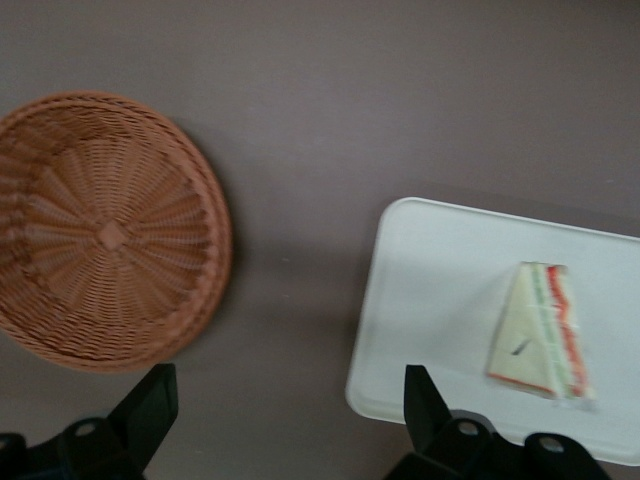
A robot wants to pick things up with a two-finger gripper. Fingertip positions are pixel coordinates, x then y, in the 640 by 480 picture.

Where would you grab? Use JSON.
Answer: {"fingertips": [[520, 326], [591, 331]]}

